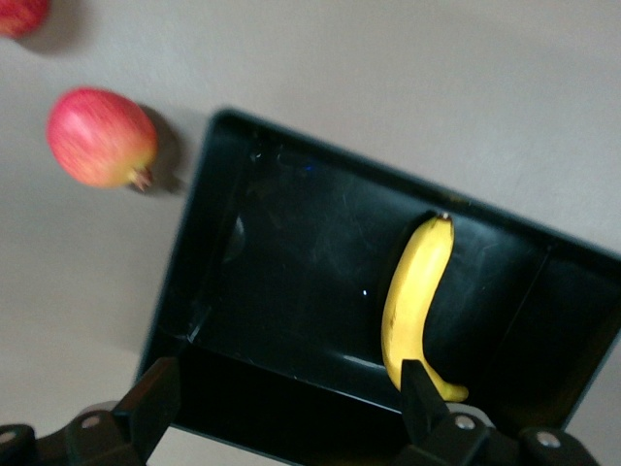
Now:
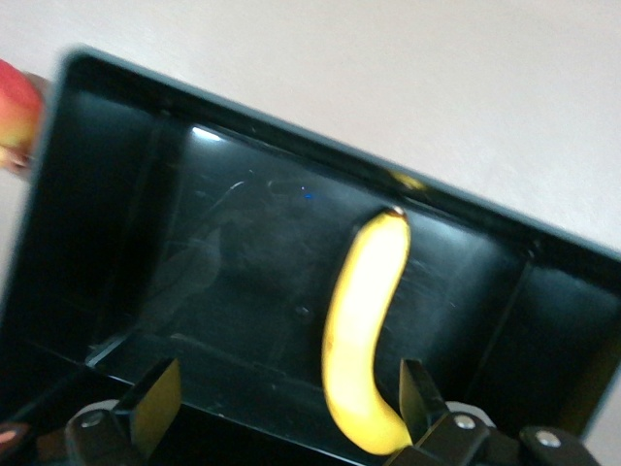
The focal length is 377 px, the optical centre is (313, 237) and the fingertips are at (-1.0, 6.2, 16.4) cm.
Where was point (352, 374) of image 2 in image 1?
[407, 345]
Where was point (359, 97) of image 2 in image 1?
[412, 121]
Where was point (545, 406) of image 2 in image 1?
[556, 368]
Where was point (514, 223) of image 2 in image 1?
[536, 230]
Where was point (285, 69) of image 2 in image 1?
[352, 100]
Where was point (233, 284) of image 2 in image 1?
[307, 274]
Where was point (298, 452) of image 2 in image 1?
[357, 405]
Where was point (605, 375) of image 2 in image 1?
[605, 344]
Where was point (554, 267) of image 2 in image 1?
[567, 259]
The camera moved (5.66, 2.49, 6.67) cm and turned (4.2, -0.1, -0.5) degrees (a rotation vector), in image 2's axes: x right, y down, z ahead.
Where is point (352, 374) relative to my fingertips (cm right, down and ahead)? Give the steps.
In image 1: (407, 345)
Lens distortion: small
With the camera's turn undone = (407, 345) rotated by (-4.2, 0.1, 0.5) degrees = (409, 377)
Disparity in x = 409 - 352 = 57 px
Pixels from centre = 409 - 313 = 96 px
Depth = (focal length × move right - pixels from centre × move ahead) / disparity = (377 × 5.66 - 96 × 6.67) / 57 = (2133.82 - 640.32) / 57 = 1493.5 / 57 = 26.2 cm
Right of the camera = (x - centre x) × depth / focal length = (352 - 313) × 26.2 / 377 = 2.7 cm
Down from the camera = (y - centre y) × depth / focal length = (374 - 237) × 26.2 / 377 = 9.5 cm
From the fingertips = (right, down, depth) - fingertips = (2.7, 9.5, 26.2) - (-1.0, 6.2, 16.4) = (3.7, 3.3, 9.8) cm
Would closing now pinch that exact spot? no
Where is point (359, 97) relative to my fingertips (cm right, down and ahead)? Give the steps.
In image 1: (412, 121)
Lens distortion: small
With the camera's turn undone = (412, 121) rotated by (-4.2, 0.1, 0.5) degrees = (412, 151)
Disparity in y = 151 - 97 = 54 px
Pixels from centre = 151 - 237 = -86 px
Depth = (focal length × move down - pixels from centre × move ahead) / disparity = (377 × 2.49 - (-86) × 6.67) / 54 = (938.73 - (-573.62)) / 54 = 1512.35 / 54 = 28.0 cm
Right of the camera = (x - centre x) × depth / focal length = (359 - 313) × 28.0 / 377 = 3.4 cm
Down from the camera = (y - centre y) × depth / focal length = (97 - 237) × 28.0 / 377 = -10.4 cm
From the fingertips = (right, down, depth) - fingertips = (3.4, -10.4, 28.0) - (-1.0, 6.2, 16.4) = (4.4, -16.6, 11.6) cm
Would closing now pinch that exact spot? no
